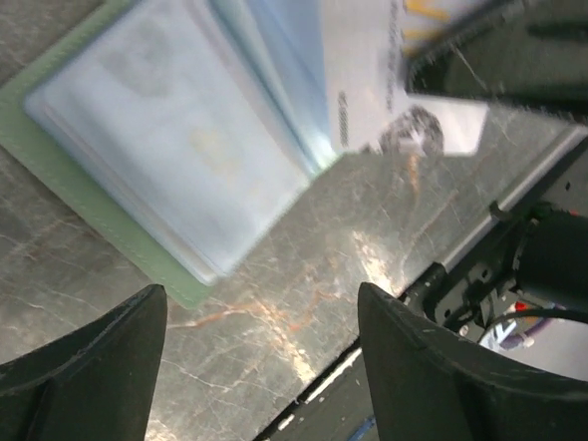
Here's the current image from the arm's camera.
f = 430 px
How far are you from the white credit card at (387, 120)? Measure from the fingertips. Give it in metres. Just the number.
0.077
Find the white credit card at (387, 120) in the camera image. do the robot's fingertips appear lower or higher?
lower
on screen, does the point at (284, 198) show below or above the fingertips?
above
